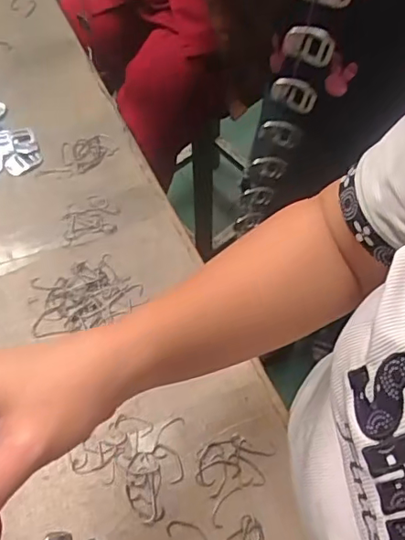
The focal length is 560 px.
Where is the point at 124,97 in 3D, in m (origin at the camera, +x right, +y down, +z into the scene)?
(-0.118, -0.264, 0.848)

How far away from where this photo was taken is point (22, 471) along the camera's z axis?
9.94 inches

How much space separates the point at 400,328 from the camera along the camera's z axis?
272 millimetres

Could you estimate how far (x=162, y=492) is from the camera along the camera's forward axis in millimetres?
467

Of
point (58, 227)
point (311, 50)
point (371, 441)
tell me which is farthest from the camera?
point (58, 227)

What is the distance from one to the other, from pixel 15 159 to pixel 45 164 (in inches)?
1.29

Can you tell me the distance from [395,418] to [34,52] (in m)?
0.668

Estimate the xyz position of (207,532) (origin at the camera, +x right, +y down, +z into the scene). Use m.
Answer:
(0.004, 0.209, 0.454)

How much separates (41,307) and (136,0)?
566 mm

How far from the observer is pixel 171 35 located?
83.3 centimetres

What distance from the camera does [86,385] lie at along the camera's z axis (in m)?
0.267

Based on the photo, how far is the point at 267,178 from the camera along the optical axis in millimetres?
582

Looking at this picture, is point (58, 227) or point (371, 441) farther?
point (58, 227)

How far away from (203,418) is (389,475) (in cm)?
24.9

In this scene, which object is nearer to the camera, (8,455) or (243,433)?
(8,455)

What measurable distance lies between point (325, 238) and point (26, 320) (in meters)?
0.316

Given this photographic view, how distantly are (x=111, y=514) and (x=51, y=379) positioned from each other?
244 mm

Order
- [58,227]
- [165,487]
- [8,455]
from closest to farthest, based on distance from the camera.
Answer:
1. [8,455]
2. [165,487]
3. [58,227]

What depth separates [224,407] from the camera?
1.652 feet

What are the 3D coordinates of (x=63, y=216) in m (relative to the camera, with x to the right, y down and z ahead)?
(-0.148, -0.058, 0.602)

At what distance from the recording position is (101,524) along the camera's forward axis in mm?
456

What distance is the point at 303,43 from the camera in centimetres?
42.2

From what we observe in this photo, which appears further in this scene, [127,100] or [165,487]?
[127,100]
